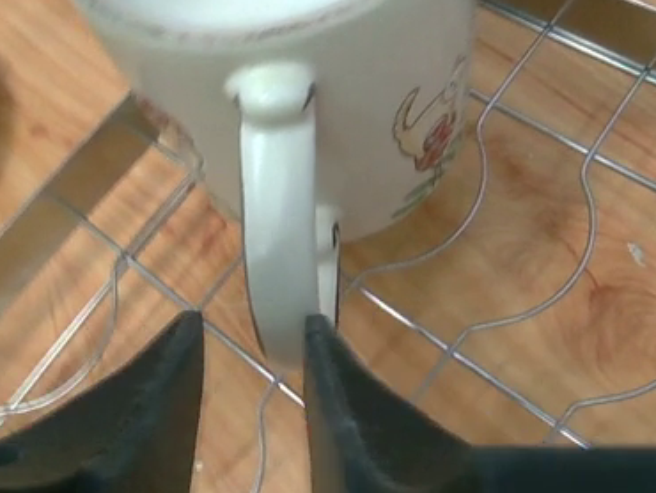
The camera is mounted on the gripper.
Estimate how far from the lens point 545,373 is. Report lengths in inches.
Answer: 10.1 inches
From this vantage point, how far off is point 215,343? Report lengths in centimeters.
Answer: 28.1 centimeters
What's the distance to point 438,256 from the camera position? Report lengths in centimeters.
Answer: 27.9 centimeters
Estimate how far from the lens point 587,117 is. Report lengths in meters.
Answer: 0.291 meters
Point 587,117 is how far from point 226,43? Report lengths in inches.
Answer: 7.9 inches
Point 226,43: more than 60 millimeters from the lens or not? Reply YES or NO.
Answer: YES
